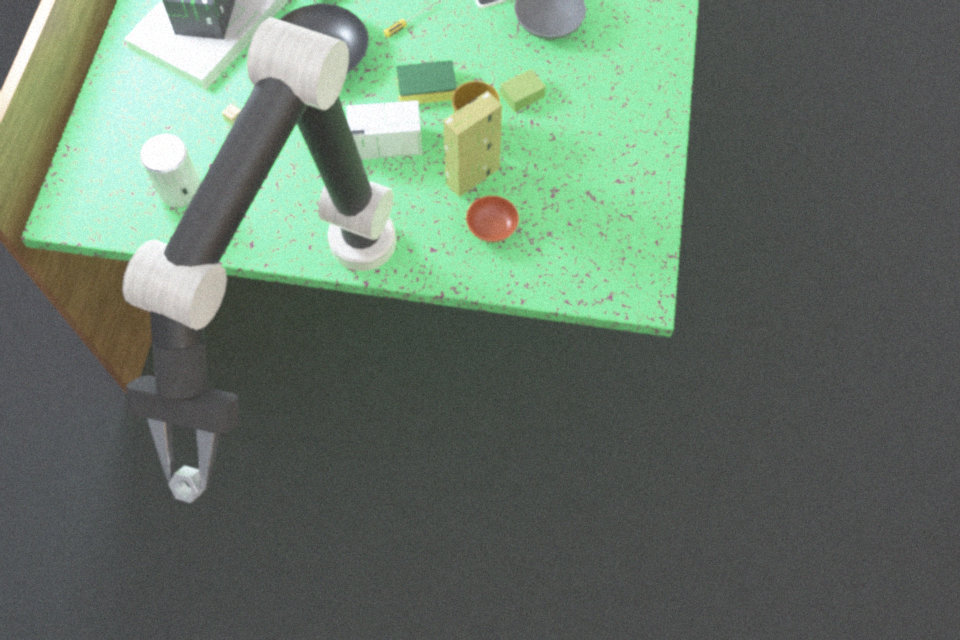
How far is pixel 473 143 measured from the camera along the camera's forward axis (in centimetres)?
160.6

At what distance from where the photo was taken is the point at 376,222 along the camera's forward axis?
5.066ft

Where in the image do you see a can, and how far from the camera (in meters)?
(170, 169), 1.603 meters

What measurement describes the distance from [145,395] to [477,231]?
2.067 feet

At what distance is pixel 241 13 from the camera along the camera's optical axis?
1.844 m

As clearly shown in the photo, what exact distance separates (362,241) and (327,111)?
1.260 feet

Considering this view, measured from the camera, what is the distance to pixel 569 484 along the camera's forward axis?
2.189m

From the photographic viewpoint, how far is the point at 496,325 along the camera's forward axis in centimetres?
235.4

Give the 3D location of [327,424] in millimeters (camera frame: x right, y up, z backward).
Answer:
(-338, -231, -2245)

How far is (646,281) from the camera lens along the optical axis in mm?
1643

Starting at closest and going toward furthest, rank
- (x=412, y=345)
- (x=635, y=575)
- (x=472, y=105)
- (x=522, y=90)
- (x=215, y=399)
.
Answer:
1. (x=215, y=399)
2. (x=472, y=105)
3. (x=522, y=90)
4. (x=635, y=575)
5. (x=412, y=345)

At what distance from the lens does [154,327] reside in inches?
47.85

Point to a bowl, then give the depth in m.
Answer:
[492, 218], 1.689 m

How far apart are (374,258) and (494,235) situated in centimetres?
20.4

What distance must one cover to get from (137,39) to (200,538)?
1.013m

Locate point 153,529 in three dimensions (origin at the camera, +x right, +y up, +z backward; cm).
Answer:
(-68.9, -44.2, -213.9)

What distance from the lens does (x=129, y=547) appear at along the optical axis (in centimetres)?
212.2

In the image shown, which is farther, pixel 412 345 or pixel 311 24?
pixel 412 345

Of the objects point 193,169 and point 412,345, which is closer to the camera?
point 193,169
